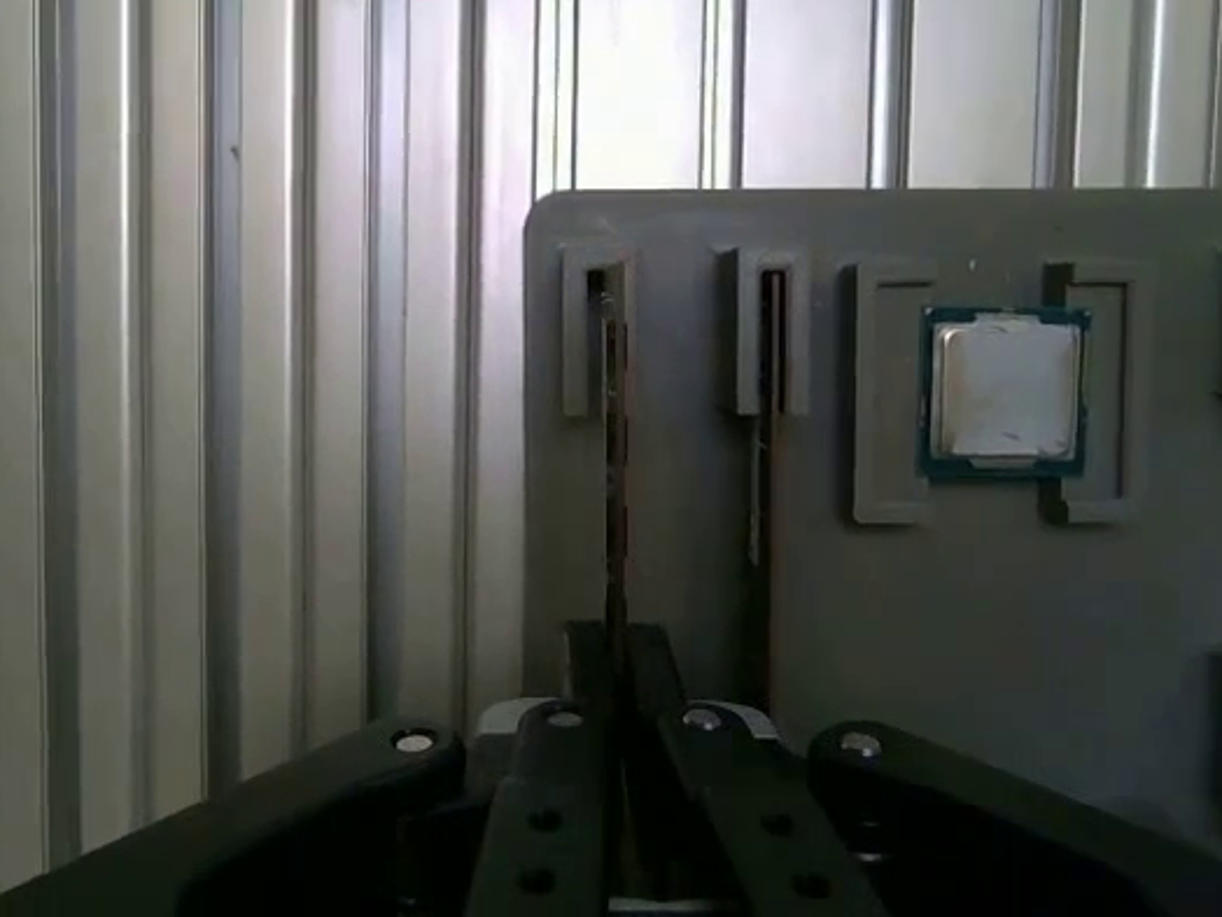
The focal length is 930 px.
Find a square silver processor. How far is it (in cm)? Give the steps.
Location: (1003, 404)
Edges: (931, 388), (1078, 388)
Size in pixels = 1078 - 931 = 147 px
Physical size ~ 3.2 cm
Distance = focal length * physical size / size in pixels = 930 * 3.2 / 147 = 20.2 cm
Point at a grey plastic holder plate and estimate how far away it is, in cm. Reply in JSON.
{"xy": [1029, 624], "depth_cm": 21.3}
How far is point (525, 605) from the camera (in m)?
0.218
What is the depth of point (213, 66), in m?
0.219
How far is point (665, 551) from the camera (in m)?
0.214
